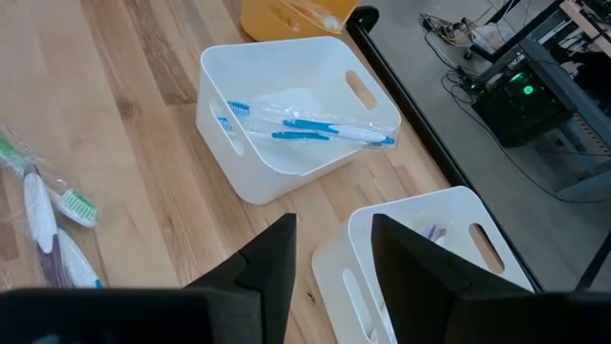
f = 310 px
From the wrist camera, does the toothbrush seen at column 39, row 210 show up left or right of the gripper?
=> left
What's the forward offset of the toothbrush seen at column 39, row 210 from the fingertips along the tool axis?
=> 9.8 cm
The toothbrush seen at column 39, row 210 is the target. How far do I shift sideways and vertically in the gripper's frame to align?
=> 20.0 cm left; 4.6 cm down
